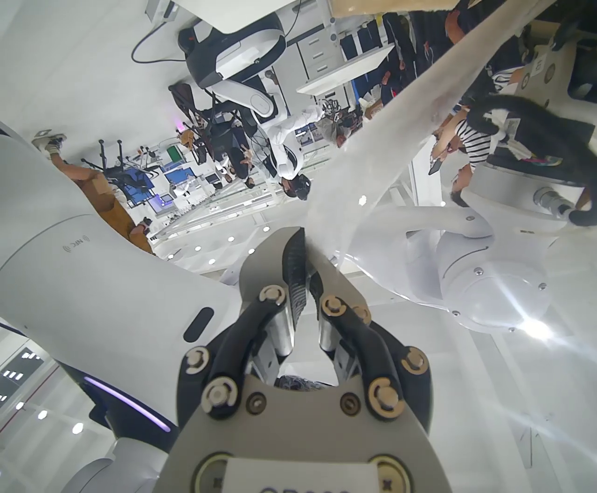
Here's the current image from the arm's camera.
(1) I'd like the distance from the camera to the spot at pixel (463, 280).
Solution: 17.5 centimetres
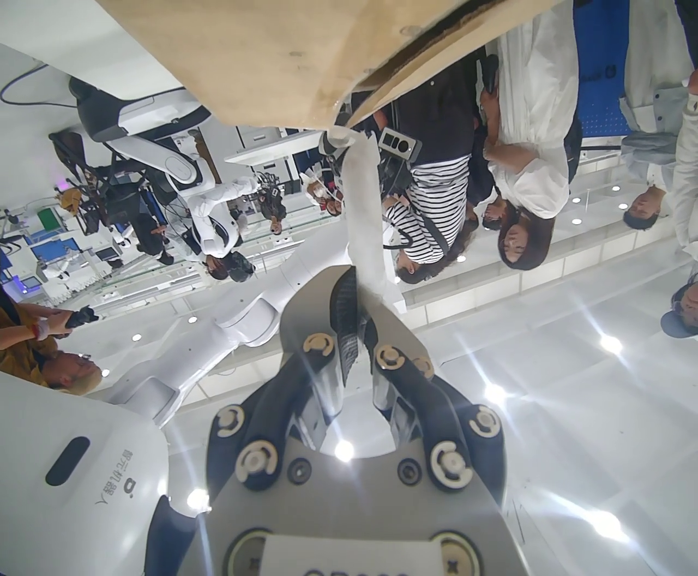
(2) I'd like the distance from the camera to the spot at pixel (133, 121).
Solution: 132.1 centimetres
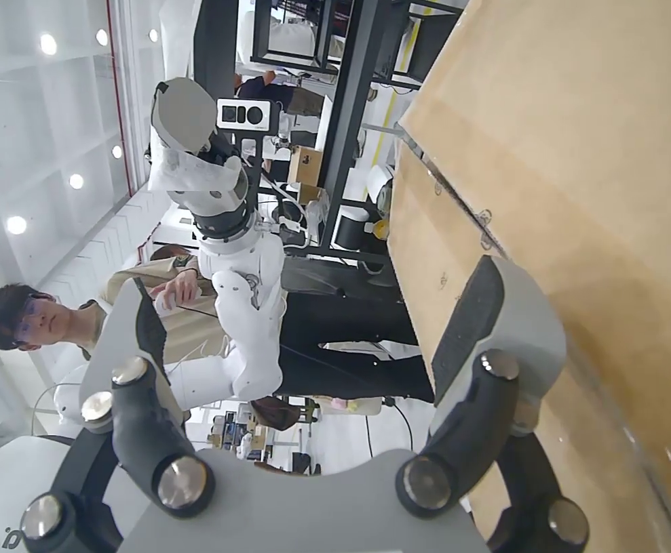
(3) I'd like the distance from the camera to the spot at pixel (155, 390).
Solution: 7.8 centimetres
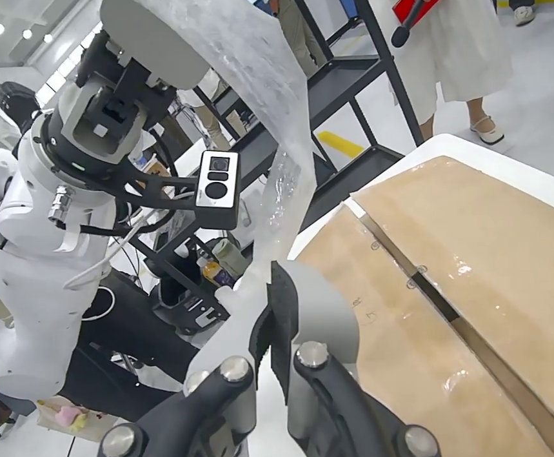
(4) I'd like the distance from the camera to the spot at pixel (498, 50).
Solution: 115.3 centimetres
